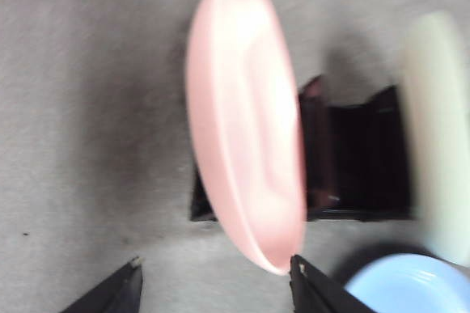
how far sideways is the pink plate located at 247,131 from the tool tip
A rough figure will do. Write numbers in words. right twenty-three millimetres
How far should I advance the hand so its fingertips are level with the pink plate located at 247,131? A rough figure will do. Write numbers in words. one hundred eighty-one millimetres
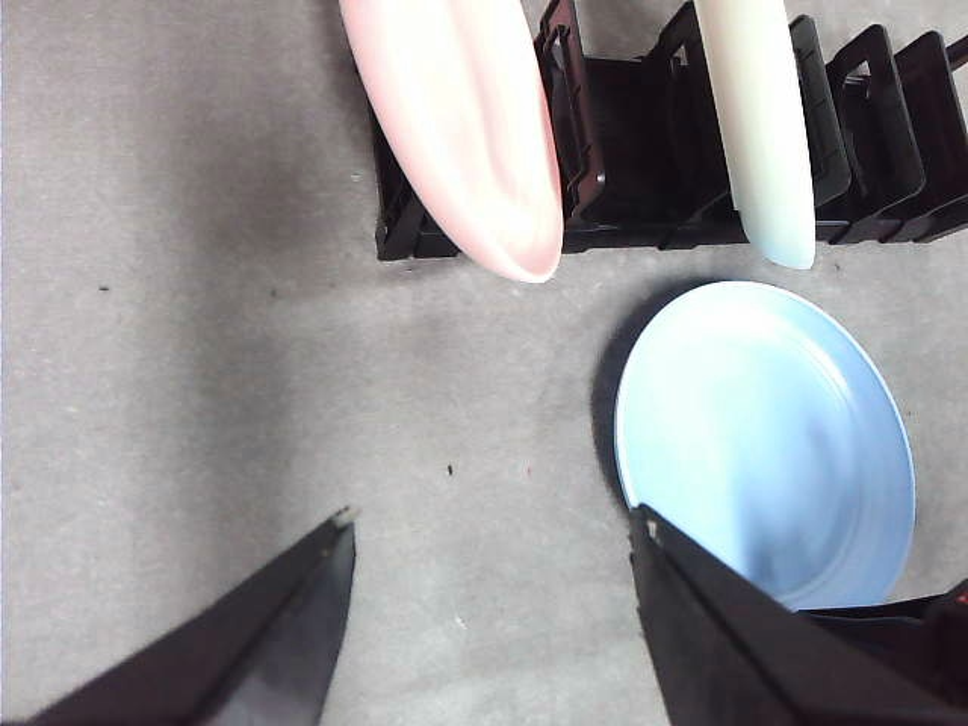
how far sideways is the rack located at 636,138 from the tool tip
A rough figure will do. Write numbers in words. right eighty-four millimetres
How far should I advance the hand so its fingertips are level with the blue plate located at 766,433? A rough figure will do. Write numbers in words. two hundred seventy-one millimetres
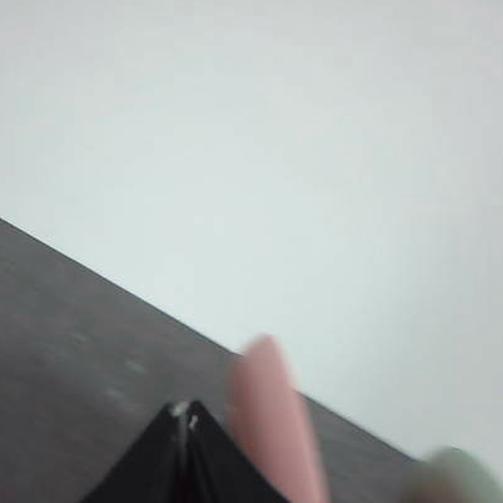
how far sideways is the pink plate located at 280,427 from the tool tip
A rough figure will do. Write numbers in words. right forty-two millimetres
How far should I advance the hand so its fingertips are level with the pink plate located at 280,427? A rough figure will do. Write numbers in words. one hundred ten millimetres
